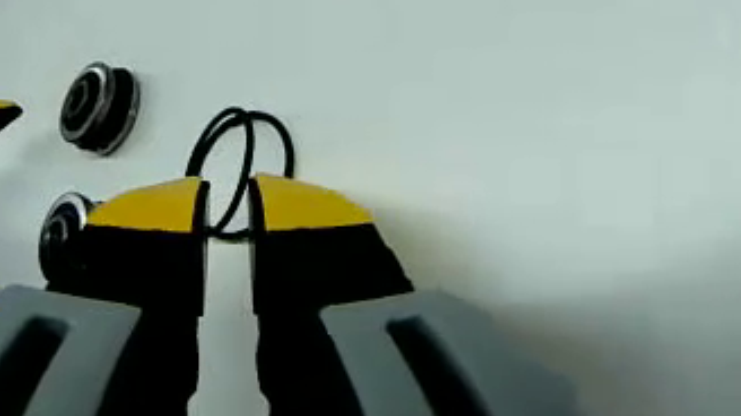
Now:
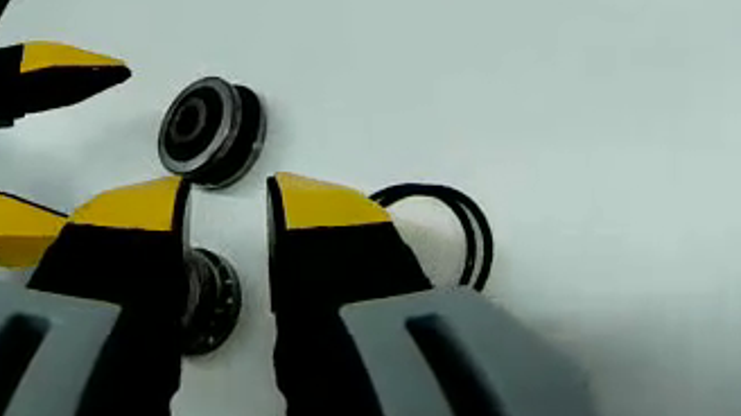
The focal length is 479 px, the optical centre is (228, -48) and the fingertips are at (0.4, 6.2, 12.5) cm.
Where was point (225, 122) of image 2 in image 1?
[102, 94]
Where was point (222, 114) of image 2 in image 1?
[99, 89]
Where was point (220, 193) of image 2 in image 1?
[108, 156]
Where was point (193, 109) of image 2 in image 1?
[80, 89]
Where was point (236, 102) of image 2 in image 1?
[110, 79]
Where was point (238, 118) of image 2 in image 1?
[112, 91]
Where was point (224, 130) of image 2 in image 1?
[101, 100]
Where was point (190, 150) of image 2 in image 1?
[78, 121]
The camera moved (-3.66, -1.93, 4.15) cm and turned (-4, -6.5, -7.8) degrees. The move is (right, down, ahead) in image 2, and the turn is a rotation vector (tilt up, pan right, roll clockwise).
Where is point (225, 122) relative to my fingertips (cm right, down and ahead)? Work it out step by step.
In image 1: (102, 94)
Lens distortion: small
Corrected for the turn = (102, 94) rotated by (4, 6.5, 7.8) degrees = (145, 41)
Shift in y = 41 - 122 = -81 px
Pixels from centre = 41 - (-48) = 89 px
Depth = (focal length * move down - pixels from centre * move ahead) / shift = (479 * (-1.93) - 89 * 4.15) / (-81) = (-924.47 - 369.35) / (-81) = -1293.82 / (-81) = 16.0 cm
Right of the camera ~ -0.1 cm
Down from the camera ~ 5.9 cm
Offset = (right, down, depth) - fingertips = (-0.1, 5.9, 16.0) - (0.4, 6.2, 12.5) = (-0.5, -0.3, 3.5) cm
Would closing now pinch that exact spot? no
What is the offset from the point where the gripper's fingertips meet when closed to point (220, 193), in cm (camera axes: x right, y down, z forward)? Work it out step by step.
In image 1: (108, 156)
Lens distortion: significant, but it mostly cancels in the depth
Corrected for the turn = (108, 156) rotated by (4, 6.5, 7.8) degrees = (144, 100)
Shift in y = 100 - 193 = -93 px
Pixels from centre = 100 - (-48) = 148 px
Depth = (focal length * move down - pixels from centre * move ahead) / shift = (479 * (-1.93) - 148 * 4.15) / (-93) = (-924.47 - 614.2) / (-93) = -1538.67 / (-93) = 16.5 cm
Right of the camera ~ -0.3 cm
Down from the camera ~ 9.1 cm
Offset = (right, down, depth) - fingertips = (-0.3, 9.1, 16.5) - (0.4, 6.2, 12.5) = (-0.7, 2.9, 4.0) cm
Would closing now pinch that exact spot? no
